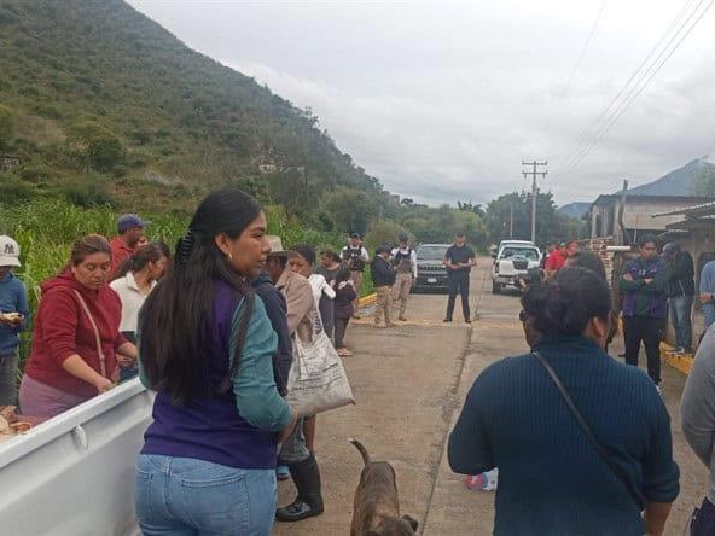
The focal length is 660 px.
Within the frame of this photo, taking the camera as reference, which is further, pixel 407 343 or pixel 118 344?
pixel 407 343

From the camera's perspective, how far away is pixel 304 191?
1419 inches

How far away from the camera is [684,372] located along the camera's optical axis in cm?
824

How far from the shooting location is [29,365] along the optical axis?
11.0ft

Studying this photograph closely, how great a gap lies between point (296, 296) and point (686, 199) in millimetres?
24562

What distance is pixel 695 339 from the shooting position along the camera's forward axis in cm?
887

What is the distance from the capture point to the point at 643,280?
646 cm

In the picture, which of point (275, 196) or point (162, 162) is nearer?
point (275, 196)

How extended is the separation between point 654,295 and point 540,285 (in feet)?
16.1

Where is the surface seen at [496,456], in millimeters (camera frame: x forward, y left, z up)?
(1923, -410, -555)

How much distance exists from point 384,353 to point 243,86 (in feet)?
231

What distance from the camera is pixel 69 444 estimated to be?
212cm

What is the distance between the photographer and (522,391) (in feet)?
5.98

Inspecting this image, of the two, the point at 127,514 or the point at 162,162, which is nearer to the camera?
the point at 127,514

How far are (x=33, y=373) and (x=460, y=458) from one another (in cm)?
231

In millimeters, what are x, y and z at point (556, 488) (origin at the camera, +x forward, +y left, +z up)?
(1810, -551, -611)

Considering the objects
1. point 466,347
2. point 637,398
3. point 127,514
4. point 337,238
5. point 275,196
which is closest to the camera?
point 637,398

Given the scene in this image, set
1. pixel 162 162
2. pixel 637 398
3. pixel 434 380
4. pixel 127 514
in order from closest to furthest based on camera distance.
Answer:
pixel 637 398, pixel 127 514, pixel 434 380, pixel 162 162

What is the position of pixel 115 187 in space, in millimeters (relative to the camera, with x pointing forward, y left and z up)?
(37621, 13600, 4518)

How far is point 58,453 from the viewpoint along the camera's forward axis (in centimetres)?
206

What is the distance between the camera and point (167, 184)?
4001 centimetres

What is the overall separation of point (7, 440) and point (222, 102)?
64.0m

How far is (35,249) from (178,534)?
6.94 m
